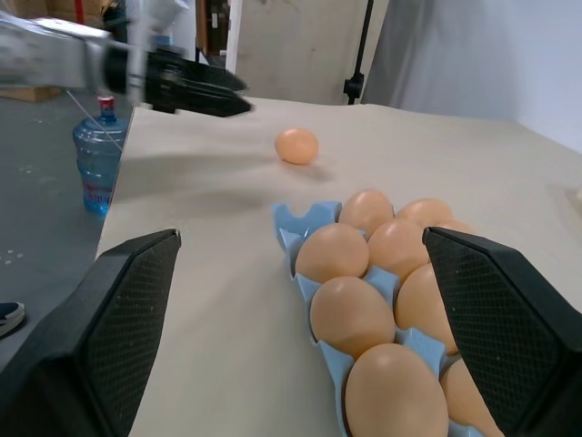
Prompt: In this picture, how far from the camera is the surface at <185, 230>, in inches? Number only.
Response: 11.0

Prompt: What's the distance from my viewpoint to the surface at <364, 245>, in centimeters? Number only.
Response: 22.9

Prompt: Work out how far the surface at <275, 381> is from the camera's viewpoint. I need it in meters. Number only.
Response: 0.185

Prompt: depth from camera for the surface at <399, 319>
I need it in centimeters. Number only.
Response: 20.1

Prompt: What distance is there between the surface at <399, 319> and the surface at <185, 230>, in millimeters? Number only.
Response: 170

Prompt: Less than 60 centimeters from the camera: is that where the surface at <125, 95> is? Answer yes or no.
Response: Yes.

